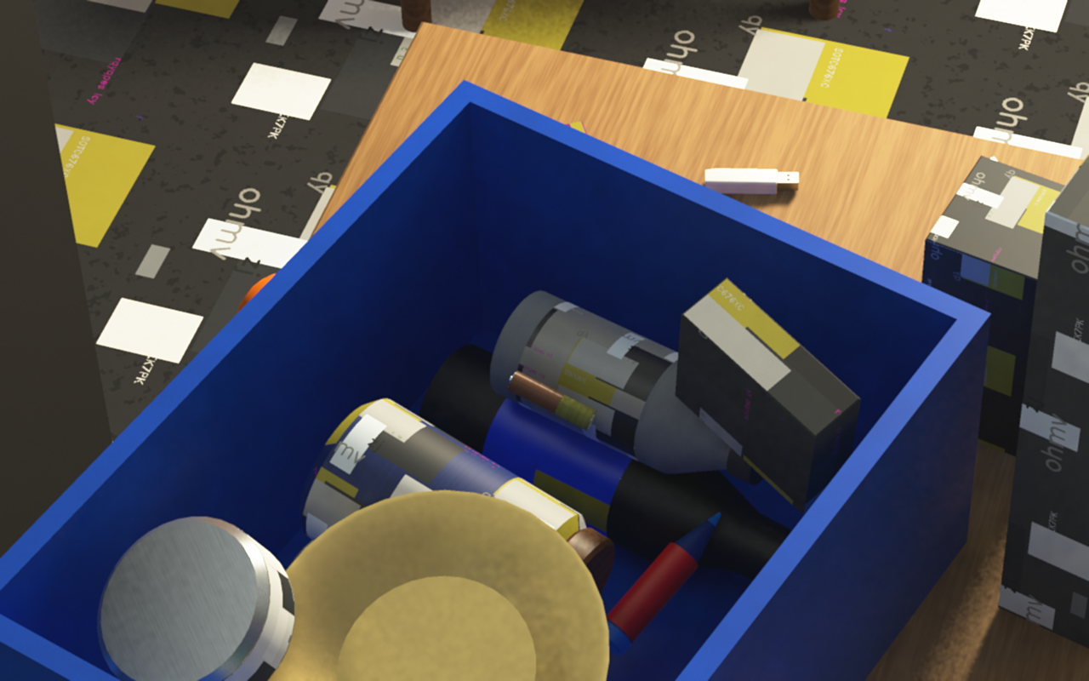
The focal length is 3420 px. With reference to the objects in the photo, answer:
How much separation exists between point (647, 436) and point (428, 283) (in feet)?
0.555

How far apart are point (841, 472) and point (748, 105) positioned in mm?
450

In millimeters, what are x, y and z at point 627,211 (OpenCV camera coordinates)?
(41, -64, 1694)

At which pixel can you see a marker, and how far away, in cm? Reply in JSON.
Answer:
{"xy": [657, 586], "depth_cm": 165.6}

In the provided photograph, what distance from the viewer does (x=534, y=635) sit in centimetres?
152.8

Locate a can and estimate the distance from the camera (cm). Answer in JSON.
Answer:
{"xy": [196, 606], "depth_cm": 150.8}

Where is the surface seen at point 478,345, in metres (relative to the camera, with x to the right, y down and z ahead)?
(-0.035, 0.002, 1.824)

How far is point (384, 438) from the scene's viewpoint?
5.168ft

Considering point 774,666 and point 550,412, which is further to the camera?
point 550,412

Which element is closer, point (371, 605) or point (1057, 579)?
point (371, 605)

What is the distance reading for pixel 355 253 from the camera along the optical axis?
5.475 ft

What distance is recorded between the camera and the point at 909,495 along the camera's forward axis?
5.282 feet

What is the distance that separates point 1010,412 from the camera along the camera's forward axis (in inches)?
68.66

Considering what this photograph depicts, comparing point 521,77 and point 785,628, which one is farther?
point 521,77

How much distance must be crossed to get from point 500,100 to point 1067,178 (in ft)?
1.208

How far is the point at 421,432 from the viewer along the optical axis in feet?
5.197

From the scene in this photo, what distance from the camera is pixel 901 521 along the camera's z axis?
5.303ft

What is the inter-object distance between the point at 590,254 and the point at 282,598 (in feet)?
0.999

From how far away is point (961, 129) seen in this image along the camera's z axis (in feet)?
10.103
